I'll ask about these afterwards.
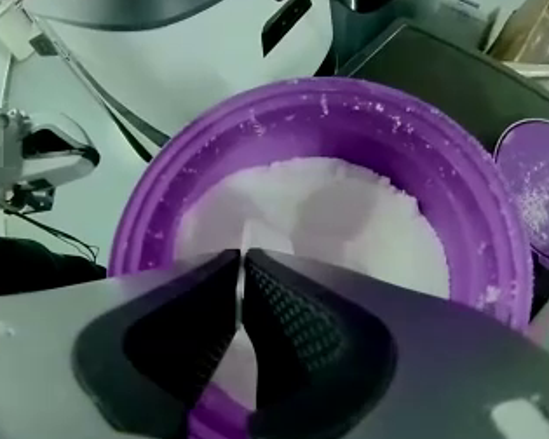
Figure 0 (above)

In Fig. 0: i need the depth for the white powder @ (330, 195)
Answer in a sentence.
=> Relative to the camera, the white powder @ (330, 195) sits at a depth of 6.9 inches.
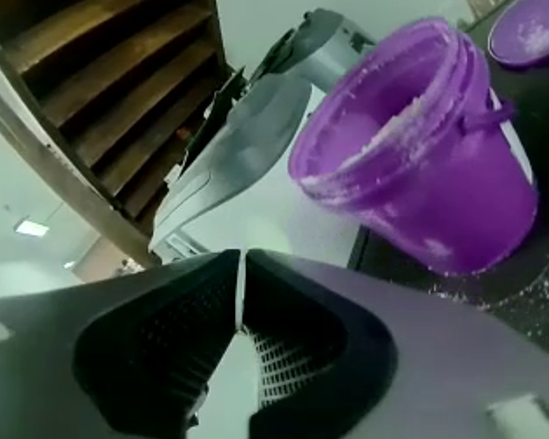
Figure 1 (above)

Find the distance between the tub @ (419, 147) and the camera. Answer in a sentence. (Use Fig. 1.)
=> Judging by eye, the tub @ (419, 147) is 5.2 inches from the camera.
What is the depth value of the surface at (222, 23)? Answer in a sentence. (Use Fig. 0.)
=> The z-distance from the camera to the surface at (222, 23) is 10.6 inches.
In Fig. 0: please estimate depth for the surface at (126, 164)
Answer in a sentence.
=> The z-distance from the camera to the surface at (126, 164) is 54.6 inches.
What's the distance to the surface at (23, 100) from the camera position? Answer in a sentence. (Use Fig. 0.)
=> Looking through the camera, the surface at (23, 100) is about 76.5 inches away.
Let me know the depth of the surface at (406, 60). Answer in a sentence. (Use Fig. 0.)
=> The surface at (406, 60) sits 11.8 inches from the camera.
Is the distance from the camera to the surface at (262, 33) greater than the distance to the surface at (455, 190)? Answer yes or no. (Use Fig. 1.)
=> yes
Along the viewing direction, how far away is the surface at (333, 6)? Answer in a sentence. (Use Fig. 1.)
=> The distance between the lens and the surface at (333, 6) is 42.2 inches.
